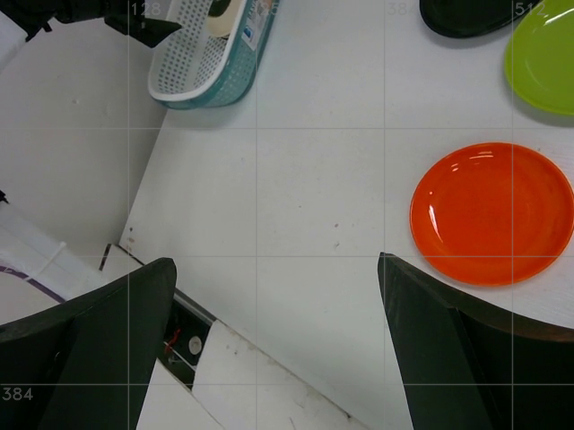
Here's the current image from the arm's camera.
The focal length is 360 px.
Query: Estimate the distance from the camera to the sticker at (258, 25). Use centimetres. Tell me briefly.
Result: 60.0 centimeters.
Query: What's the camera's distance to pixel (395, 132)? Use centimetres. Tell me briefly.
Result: Pixel (395, 132) sits about 44.7 centimeters away.
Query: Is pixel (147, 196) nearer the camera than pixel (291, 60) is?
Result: no
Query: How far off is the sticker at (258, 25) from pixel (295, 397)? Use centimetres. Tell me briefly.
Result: Straight line: 58.2 centimeters.
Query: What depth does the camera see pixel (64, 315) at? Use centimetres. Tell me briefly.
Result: Somewhere near 8.6 centimeters.
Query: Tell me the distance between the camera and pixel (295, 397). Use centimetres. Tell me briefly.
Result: 45.5 centimeters.
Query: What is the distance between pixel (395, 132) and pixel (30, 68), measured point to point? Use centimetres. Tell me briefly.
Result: Straight line: 65.2 centimeters.
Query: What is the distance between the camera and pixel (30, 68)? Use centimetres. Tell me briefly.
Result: The camera is 63.5 centimeters from pixel (30, 68).
